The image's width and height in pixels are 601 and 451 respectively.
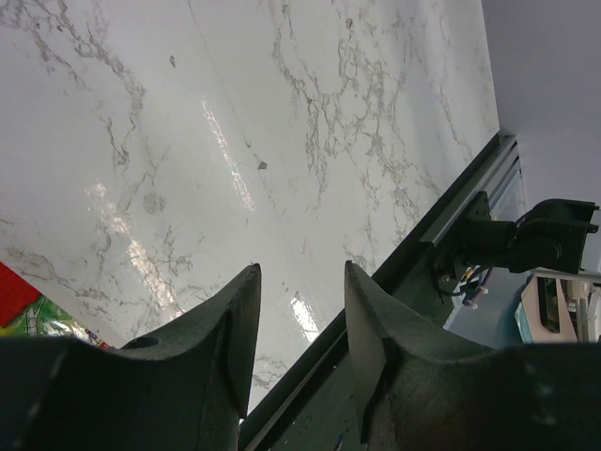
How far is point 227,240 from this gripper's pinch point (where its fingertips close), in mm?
115

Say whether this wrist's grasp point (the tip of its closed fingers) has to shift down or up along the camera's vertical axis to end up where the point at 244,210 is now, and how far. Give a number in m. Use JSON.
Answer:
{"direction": "up", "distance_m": 0.030}

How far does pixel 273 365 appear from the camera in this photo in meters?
0.284

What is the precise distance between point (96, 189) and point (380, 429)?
0.598 feet

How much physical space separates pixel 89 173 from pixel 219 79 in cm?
10.3

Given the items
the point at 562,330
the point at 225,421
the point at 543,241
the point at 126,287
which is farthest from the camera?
the point at 562,330

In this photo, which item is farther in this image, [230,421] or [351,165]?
[351,165]

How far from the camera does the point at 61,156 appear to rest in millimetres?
181

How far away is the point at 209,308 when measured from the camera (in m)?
0.096

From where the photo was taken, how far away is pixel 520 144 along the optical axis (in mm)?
698

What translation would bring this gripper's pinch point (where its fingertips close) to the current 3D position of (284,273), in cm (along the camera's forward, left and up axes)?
(14.0, 1.5, -1.8)

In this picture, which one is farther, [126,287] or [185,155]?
[185,155]

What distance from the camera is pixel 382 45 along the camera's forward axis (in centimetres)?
37.4

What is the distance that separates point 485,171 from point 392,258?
0.294 meters

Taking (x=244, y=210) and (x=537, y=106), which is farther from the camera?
(x=537, y=106)

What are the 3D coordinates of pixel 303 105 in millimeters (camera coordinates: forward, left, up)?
(298, 2, 98)

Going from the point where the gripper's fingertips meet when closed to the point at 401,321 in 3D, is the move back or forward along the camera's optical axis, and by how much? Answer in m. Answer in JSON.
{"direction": "back", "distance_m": 0.063}

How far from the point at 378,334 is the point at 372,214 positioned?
0.978ft

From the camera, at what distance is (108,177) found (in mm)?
196

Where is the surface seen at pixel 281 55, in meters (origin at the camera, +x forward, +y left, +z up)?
(0.279, 0.019, 0.130)

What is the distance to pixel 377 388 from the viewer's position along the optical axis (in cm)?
7.9

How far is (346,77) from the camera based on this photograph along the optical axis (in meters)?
0.335

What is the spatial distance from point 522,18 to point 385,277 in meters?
0.498

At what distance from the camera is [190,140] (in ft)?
0.751

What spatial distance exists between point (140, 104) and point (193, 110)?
0.110ft

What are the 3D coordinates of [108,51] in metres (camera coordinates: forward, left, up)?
(0.194, 0.105, 0.094)

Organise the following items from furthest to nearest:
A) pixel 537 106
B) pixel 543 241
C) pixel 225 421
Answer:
pixel 537 106, pixel 543 241, pixel 225 421
